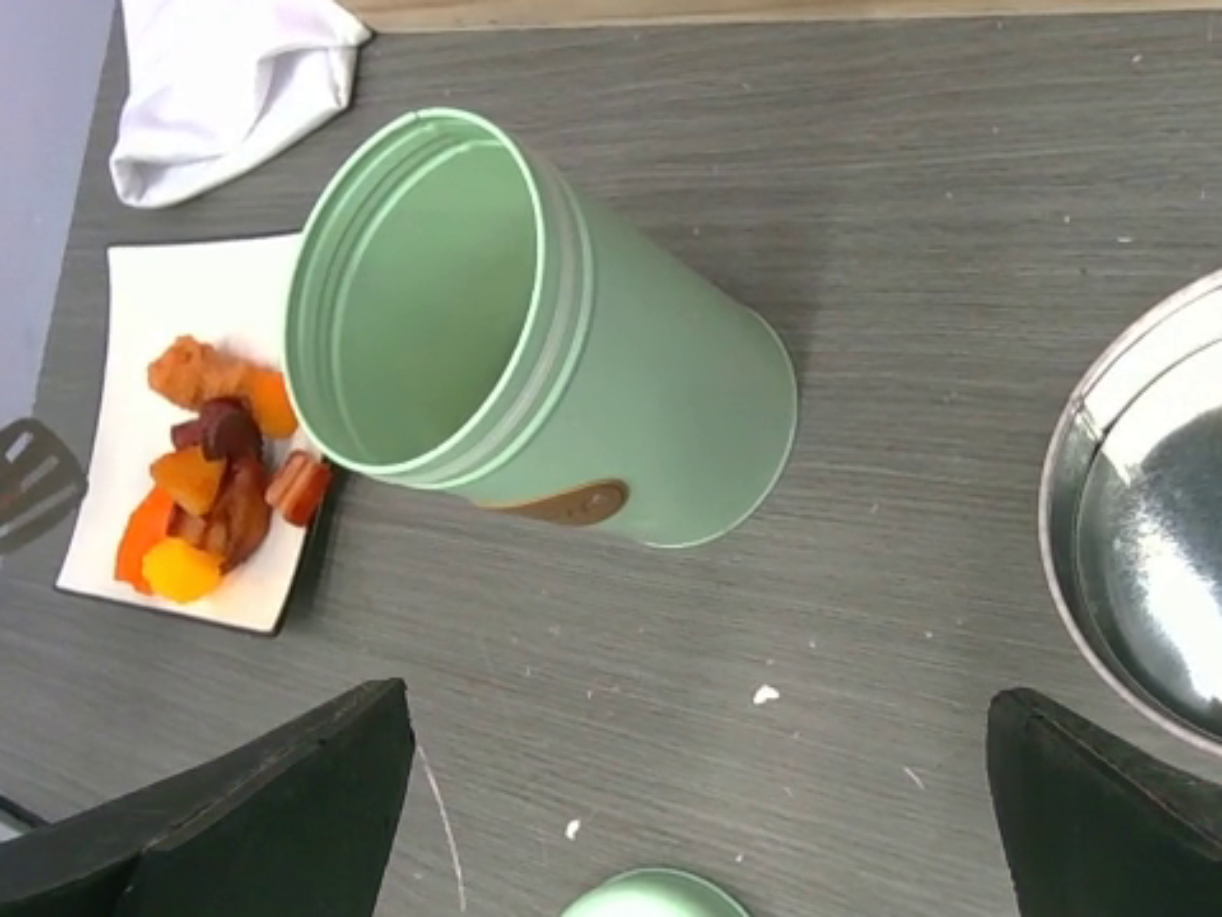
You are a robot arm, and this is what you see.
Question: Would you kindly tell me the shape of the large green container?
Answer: It is a cylinder with an open, round top.

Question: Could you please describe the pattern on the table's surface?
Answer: Grey streaky wood grain

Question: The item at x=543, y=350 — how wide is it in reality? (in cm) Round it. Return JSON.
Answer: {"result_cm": 10}

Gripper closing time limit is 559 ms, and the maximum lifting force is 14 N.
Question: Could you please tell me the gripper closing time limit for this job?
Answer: The gripper closing time limit is 559 ms.

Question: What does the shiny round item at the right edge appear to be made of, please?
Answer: Silver-coloured metal

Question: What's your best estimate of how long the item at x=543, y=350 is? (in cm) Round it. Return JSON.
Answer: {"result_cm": 18}

